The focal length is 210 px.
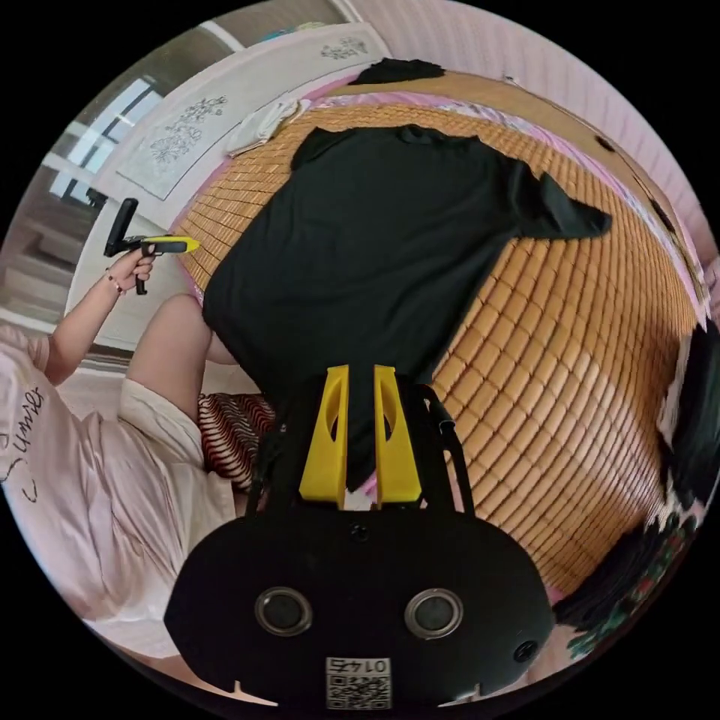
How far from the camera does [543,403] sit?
203mm

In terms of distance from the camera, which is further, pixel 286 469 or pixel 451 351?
pixel 451 351

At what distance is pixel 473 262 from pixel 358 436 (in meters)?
0.286

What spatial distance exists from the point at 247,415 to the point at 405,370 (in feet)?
1.279

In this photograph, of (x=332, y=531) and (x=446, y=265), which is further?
(x=446, y=265)

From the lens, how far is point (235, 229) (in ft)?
1.300

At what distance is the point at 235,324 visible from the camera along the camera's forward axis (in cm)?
35.4

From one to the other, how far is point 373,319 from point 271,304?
0.594ft

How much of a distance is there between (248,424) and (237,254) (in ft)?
1.228

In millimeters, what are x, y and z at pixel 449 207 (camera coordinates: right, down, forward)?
(143, -257, 263)

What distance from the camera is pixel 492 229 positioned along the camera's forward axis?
0.242 metres

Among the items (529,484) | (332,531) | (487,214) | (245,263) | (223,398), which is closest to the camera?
(332,531)

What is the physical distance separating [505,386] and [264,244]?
1.557ft

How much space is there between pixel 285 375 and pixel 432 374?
0.701ft

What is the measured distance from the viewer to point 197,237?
45.9cm

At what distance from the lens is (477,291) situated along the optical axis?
244 millimetres

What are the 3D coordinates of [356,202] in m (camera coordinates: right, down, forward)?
(-0.008, -0.292, 0.305)

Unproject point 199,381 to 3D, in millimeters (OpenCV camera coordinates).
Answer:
(-376, 32, 402)

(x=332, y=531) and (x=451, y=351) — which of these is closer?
(x=332, y=531)

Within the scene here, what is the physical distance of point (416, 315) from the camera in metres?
0.265

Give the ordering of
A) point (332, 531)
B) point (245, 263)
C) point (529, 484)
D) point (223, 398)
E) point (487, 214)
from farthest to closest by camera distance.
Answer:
point (223, 398), point (245, 263), point (487, 214), point (529, 484), point (332, 531)

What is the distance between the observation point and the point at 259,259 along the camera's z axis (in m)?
0.348

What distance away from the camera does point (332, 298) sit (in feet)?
0.984
